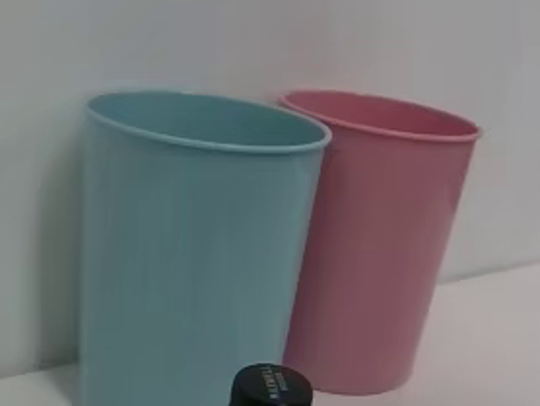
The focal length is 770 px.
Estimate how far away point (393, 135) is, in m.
0.539
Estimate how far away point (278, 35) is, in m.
0.618
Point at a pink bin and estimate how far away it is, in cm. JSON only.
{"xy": [385, 203], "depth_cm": 56.5}
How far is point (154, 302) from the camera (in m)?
0.483
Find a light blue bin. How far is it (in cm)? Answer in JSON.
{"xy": [195, 241], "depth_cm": 46.2}
